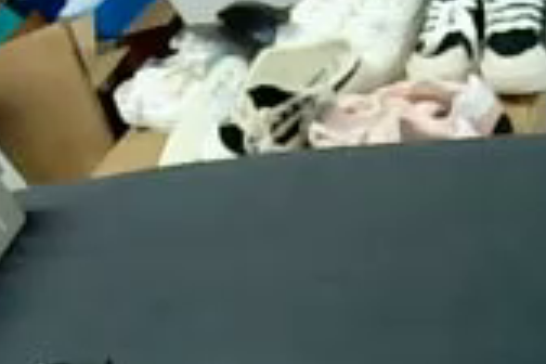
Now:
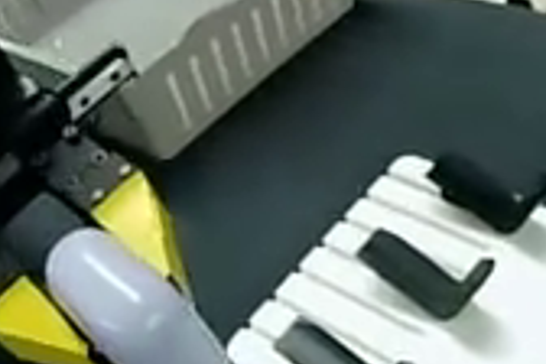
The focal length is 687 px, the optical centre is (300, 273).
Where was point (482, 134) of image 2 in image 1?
[110, 319]
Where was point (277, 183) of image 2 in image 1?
out of view
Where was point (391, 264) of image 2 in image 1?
out of view
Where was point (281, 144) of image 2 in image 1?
out of view
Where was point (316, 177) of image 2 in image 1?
out of view
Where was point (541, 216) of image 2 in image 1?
out of view
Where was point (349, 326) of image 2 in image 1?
out of view
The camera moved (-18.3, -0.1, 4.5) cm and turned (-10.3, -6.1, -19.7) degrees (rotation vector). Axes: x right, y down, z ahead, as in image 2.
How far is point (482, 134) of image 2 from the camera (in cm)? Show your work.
Same point in image 1: (110, 319)
Lens distortion: too large to triangulate
Depth by eye ≈ 40.3 cm
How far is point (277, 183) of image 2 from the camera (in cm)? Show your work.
Same point in image 1: out of view, so can't triangulate
Depth by eye ≈ 42.0 cm
